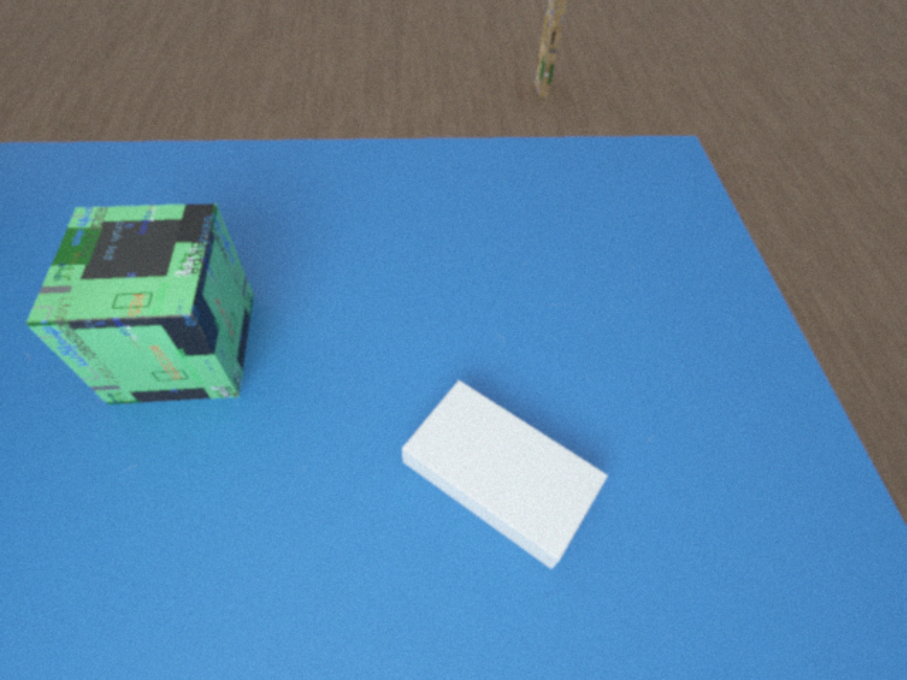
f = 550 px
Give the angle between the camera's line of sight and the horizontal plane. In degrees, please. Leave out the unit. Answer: 55
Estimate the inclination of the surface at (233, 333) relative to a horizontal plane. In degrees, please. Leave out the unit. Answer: 90
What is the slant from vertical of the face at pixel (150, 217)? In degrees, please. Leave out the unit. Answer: 90
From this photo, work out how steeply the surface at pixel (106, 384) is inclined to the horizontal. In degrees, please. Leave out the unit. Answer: 90
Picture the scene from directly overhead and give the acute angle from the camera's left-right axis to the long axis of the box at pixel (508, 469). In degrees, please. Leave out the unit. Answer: 36
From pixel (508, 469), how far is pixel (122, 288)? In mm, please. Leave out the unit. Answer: 247
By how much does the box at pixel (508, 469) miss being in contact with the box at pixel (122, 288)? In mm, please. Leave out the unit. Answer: 124
